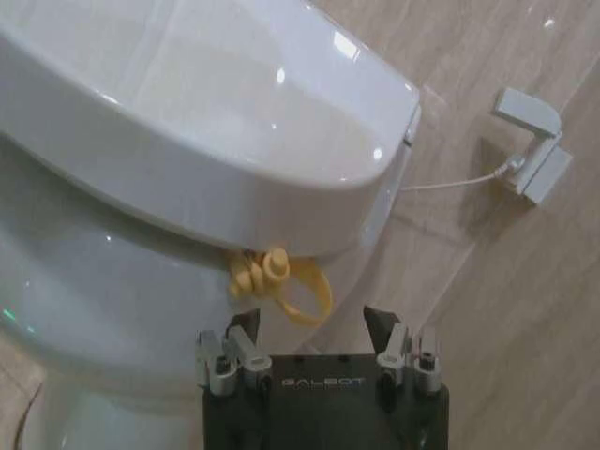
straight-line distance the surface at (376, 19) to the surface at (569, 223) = 51 centimetres
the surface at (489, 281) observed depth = 66 centimetres
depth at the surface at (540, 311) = 49 centimetres
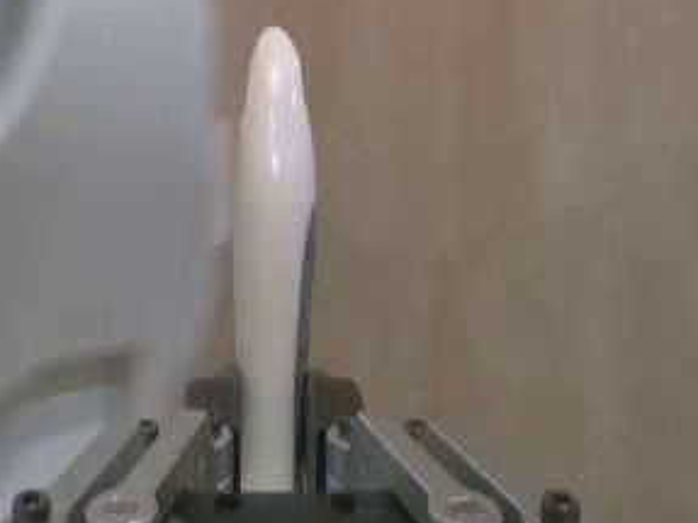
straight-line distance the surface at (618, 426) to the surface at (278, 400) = 45 centimetres
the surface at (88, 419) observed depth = 34 centimetres
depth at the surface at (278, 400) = 18 centimetres
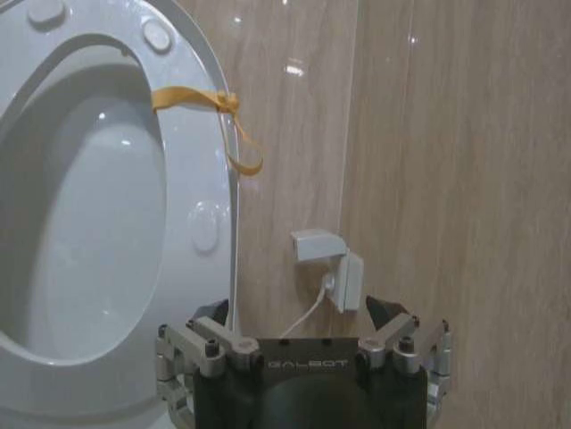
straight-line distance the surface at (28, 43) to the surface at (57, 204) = 15 centimetres
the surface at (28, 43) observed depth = 35 centimetres
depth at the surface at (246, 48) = 72 centimetres
